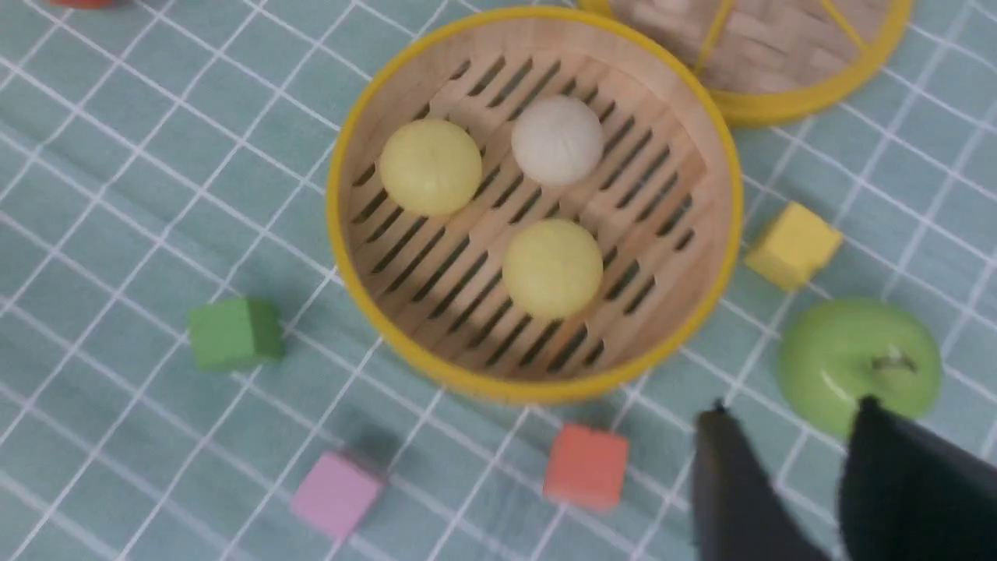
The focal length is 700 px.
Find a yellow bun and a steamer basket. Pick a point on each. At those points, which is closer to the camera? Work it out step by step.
Yellow bun: at (431, 157), depth ~ 38.8 cm
Steamer basket: at (656, 203), depth ~ 43.5 cm
Comparison: 38.8 < 43.5
Closer to the camera: yellow bun
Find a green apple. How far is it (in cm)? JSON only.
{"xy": [860, 349], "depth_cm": 34.9}
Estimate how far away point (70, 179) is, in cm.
45.0
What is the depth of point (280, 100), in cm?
45.6
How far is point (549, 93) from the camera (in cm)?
41.8
